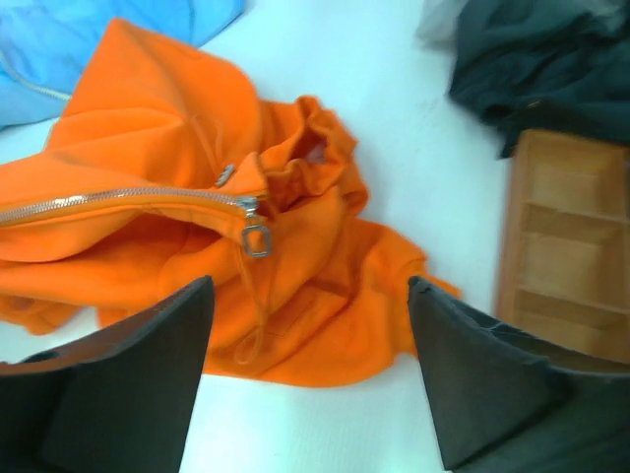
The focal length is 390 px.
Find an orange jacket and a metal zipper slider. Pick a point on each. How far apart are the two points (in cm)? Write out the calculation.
Orange jacket: pixel (136, 201), depth ≈ 22.5 cm
Metal zipper slider: pixel (248, 204), depth ≈ 23.6 cm
Offset across the image ≈ 6.4 cm
Depth offset = 23.6 - 22.5 = 1.1 cm
Total distance = √(offset across the image² + depth offset²) = √(6.4² + 1.1²) = 6.5 cm
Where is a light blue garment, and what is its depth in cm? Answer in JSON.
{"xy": [49, 36], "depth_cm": 56.8}
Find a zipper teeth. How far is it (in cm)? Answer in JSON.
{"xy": [55, 204], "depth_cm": 22.9}
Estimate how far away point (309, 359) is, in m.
0.33
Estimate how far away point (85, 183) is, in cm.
23.4
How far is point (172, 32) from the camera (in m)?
0.59
